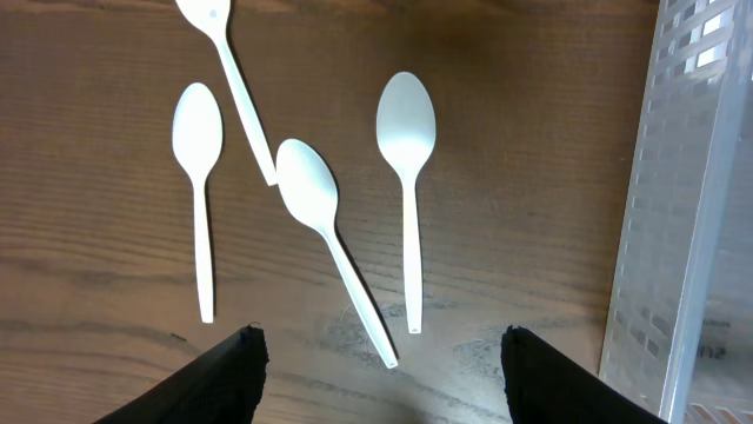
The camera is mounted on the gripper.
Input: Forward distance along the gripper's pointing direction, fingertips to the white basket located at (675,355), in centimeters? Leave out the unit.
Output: 4.3
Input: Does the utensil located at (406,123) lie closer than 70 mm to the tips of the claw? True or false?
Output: False
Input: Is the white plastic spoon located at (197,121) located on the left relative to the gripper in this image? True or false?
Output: True
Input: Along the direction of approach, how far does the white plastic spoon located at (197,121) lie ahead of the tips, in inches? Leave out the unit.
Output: 7.5
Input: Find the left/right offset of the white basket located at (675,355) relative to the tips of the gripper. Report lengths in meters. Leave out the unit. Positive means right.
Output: 0.122
